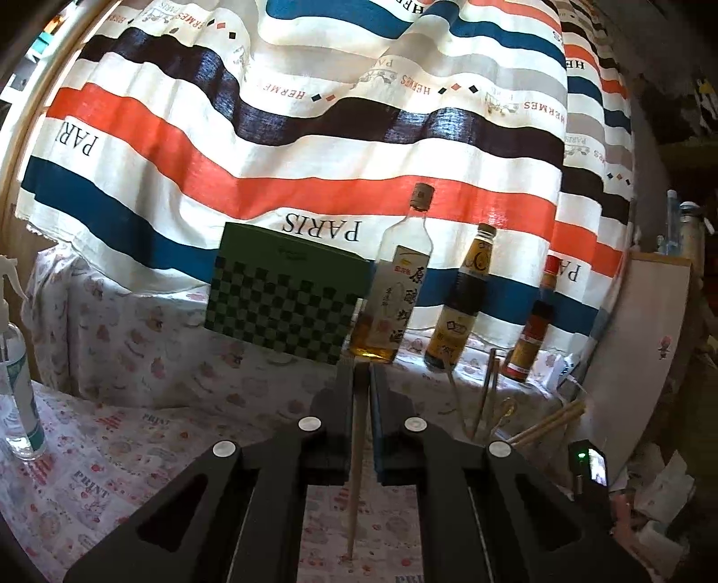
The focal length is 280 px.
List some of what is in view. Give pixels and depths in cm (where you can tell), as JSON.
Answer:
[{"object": "spray bottle", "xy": [18, 386]}, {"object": "wooden chopstick", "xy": [357, 471]}, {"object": "green checkered box", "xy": [287, 301], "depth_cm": 30.5}]

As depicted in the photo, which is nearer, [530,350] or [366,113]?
[366,113]

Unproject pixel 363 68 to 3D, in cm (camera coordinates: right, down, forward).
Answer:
(1.0, -37.4, 33.1)

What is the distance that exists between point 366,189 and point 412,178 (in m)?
0.074

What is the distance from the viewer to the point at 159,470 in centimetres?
20.2

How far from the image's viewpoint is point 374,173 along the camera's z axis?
0.394 meters

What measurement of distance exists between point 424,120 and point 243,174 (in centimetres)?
29.4

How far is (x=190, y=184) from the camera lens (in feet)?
1.020

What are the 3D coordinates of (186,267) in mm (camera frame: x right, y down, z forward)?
(-249, -46, 344)

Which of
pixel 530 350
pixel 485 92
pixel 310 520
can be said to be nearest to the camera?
pixel 310 520

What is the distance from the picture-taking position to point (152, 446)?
23.4 centimetres

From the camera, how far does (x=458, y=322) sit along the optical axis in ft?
1.328

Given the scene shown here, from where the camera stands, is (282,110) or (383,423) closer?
(383,423)

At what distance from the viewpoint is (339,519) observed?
0.777 ft

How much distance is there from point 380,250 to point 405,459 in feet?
1.052

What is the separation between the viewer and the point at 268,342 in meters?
0.314

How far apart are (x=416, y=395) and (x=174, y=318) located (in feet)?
1.173

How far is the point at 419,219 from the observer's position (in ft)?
1.197
